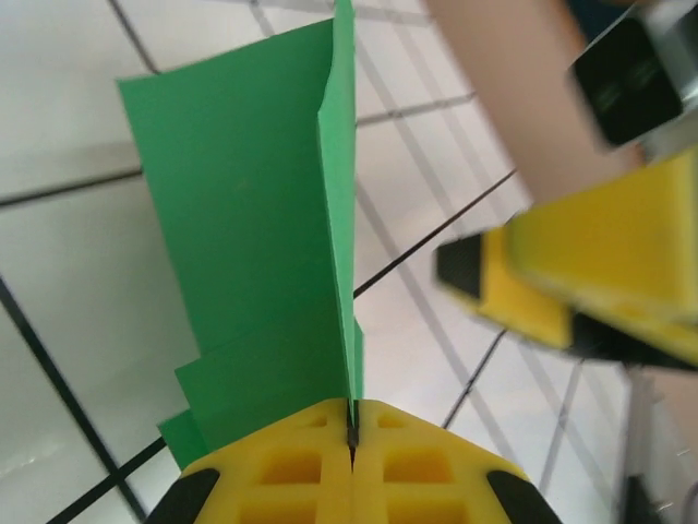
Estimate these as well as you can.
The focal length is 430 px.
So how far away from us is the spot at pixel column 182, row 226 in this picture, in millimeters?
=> About 142 mm
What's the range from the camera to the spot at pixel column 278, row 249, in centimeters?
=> About 14.3 cm
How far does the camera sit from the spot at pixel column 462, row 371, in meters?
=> About 0.298 m
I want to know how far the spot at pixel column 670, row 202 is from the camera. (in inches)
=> About 3.4 in
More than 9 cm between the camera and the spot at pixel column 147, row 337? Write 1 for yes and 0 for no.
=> 1
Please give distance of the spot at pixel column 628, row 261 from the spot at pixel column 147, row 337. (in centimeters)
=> About 15.8 cm
